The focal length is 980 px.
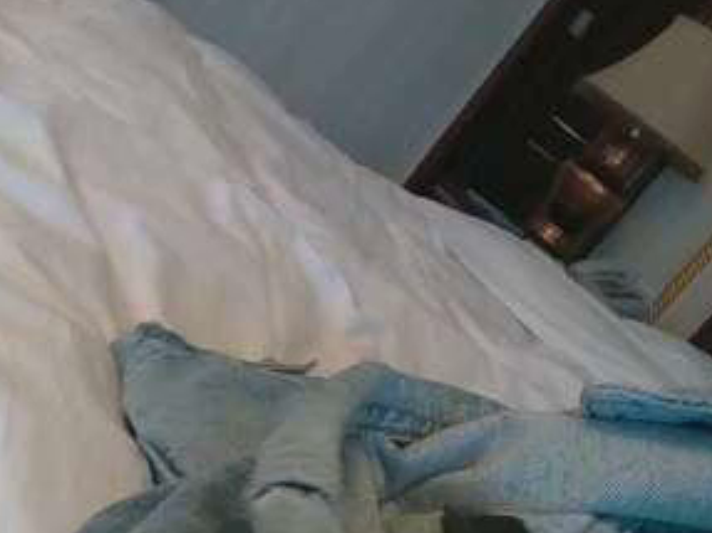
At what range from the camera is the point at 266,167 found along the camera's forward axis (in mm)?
1097

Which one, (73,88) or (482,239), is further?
(482,239)

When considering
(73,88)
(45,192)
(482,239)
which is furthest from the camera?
(482,239)

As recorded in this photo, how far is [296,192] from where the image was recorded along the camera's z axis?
42.33 inches

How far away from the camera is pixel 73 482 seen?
1.174ft

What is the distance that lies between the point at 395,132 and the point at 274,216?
3316mm

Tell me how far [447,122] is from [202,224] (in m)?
3.504

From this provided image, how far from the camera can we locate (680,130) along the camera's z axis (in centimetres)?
267.1

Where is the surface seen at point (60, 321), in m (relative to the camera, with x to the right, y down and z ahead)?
(-0.140, 0.026, 0.455)

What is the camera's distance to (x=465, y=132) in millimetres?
4001

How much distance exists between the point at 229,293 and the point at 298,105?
330.3cm

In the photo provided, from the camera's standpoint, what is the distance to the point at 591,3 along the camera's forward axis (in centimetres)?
390.4

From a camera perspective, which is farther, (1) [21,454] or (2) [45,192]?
(2) [45,192]

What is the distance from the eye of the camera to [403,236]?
4.663 ft

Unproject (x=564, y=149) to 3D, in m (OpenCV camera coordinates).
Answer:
(0.790, -0.440, 3.798)

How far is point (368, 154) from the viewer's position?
13.423 feet

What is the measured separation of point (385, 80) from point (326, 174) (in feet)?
8.605

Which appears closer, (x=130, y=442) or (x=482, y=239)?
(x=130, y=442)

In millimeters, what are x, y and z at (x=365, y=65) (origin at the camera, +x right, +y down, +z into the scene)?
(35, -789, 3911)

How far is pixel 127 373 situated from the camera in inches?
18.30

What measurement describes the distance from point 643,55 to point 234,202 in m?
2.245

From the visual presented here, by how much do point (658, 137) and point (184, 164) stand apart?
7.032ft

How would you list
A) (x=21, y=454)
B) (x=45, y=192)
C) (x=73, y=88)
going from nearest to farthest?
(x=21, y=454), (x=45, y=192), (x=73, y=88)
